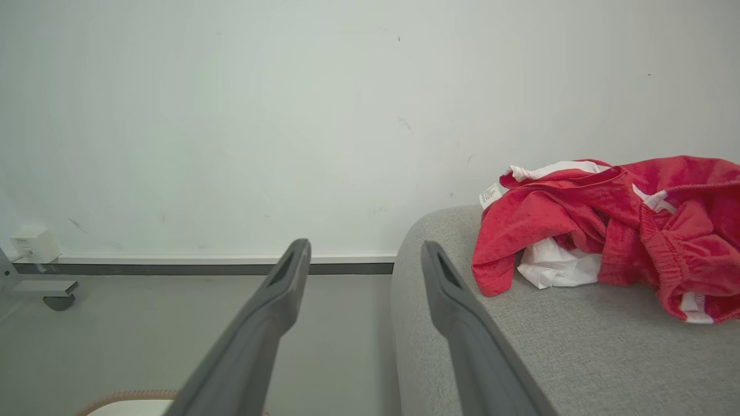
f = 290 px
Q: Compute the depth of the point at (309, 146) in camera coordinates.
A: 65.6 cm
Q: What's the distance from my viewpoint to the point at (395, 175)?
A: 69.1 cm
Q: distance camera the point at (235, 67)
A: 57.3 cm
